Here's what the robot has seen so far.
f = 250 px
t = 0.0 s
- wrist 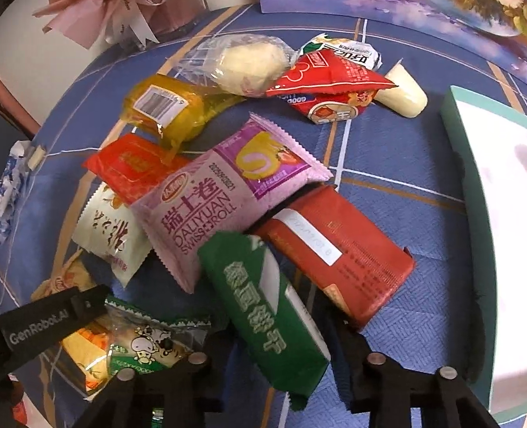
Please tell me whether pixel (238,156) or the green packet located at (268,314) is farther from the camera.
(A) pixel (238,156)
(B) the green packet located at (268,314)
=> A
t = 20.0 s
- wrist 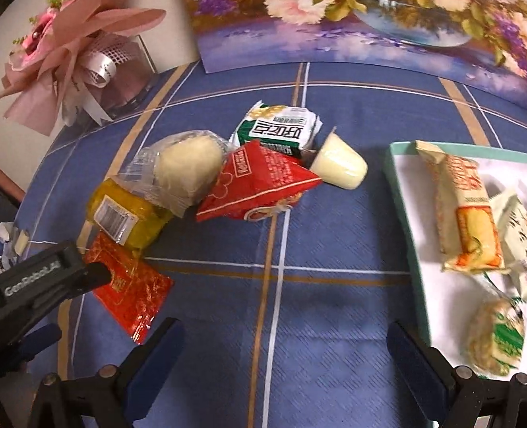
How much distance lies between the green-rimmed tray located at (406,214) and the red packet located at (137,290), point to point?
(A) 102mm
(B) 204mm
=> B
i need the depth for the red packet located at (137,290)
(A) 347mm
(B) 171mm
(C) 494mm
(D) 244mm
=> B
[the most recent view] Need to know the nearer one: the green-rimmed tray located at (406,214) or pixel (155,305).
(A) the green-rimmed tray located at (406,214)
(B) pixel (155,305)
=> A
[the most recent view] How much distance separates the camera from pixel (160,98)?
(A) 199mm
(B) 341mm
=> B
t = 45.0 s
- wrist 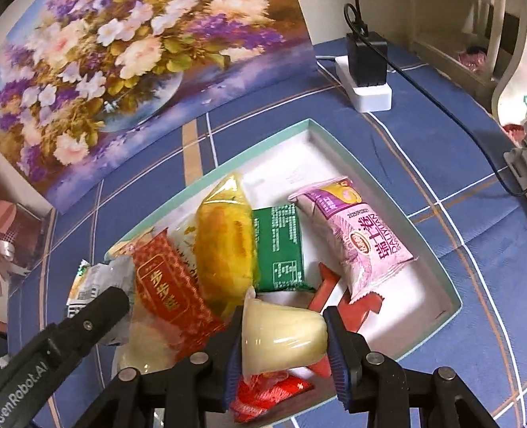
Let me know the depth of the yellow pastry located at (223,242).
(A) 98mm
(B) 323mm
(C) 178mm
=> C
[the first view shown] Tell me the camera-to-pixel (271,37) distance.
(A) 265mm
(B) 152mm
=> B
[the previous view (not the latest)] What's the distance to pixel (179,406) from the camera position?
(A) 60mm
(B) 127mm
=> B
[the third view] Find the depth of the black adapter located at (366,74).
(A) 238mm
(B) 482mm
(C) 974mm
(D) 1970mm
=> A
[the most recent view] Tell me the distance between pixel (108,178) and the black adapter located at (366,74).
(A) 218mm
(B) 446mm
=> B
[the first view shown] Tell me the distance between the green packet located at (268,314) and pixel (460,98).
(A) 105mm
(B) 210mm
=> B
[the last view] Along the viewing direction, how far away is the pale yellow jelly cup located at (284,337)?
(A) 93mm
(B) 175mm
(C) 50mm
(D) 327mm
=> A
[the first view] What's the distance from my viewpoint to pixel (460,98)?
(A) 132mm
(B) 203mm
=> A
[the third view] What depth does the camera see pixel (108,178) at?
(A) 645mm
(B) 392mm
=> B
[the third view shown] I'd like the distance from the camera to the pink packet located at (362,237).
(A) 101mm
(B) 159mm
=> B
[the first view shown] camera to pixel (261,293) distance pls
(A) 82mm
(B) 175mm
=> A
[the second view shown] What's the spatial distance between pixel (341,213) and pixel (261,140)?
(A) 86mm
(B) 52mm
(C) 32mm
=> A
